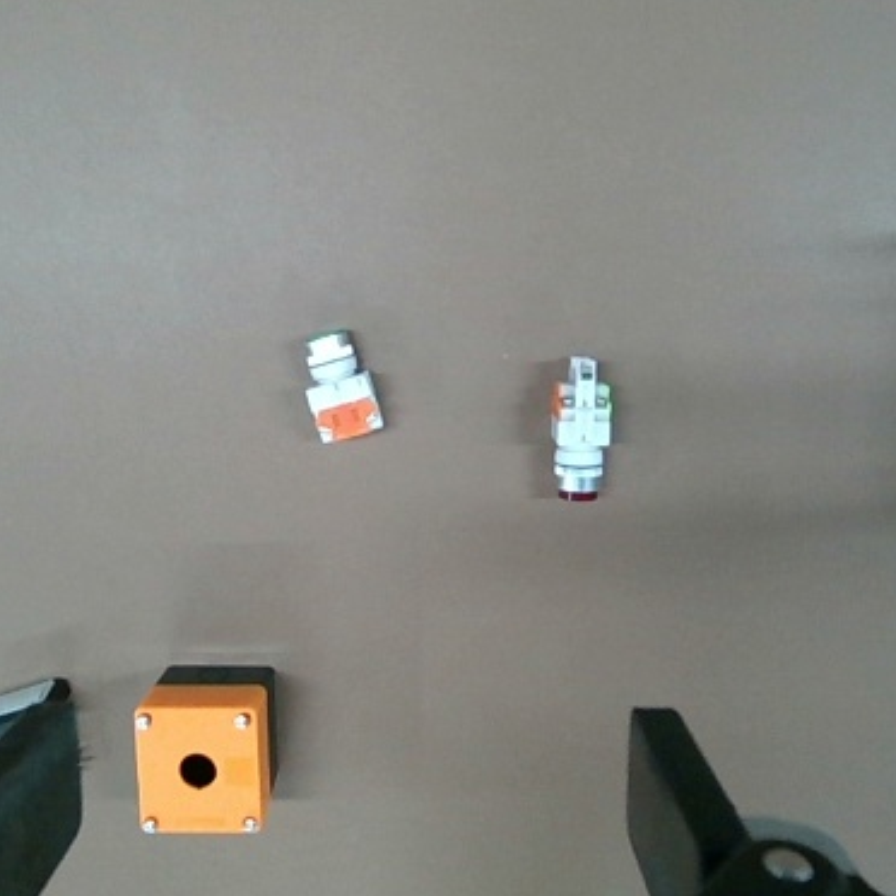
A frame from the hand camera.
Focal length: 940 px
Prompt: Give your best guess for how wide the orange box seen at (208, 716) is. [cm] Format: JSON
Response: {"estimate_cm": 7.9}

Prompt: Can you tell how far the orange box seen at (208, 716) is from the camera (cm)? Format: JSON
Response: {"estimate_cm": 53.5}

